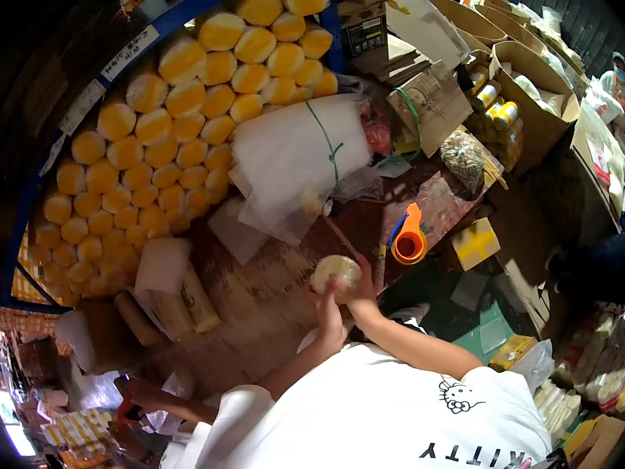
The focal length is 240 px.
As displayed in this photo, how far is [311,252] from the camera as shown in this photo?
69.7 cm

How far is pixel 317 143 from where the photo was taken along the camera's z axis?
61.4cm

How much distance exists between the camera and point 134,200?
0.536m

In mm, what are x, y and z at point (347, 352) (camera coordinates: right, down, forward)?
(57, 198, 365)

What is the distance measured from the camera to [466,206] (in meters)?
0.650

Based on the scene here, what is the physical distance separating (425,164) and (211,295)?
2.702 ft

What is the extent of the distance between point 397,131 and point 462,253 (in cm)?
68.8

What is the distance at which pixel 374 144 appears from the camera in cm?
69.0

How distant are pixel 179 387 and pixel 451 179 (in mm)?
1063

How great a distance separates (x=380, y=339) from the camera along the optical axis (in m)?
0.359

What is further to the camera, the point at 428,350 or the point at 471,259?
the point at 471,259

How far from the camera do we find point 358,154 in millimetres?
648

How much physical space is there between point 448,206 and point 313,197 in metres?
0.421

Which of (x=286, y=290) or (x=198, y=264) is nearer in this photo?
(x=286, y=290)

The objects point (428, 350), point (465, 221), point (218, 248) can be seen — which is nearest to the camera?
point (428, 350)

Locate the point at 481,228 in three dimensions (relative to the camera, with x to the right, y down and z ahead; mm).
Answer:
(843, -30, 986)

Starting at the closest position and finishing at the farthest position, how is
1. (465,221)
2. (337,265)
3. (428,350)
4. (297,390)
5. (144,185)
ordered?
1. (297,390)
2. (428,350)
3. (337,265)
4. (144,185)
5. (465,221)

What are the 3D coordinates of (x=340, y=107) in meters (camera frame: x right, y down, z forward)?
(0.074, -0.343, 0.582)

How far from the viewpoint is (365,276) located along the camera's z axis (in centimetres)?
42.3

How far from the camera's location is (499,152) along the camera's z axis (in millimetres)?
960

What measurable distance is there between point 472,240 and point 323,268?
95.0 cm

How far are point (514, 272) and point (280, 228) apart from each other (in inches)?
52.52

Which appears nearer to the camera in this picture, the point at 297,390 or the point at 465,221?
the point at 297,390
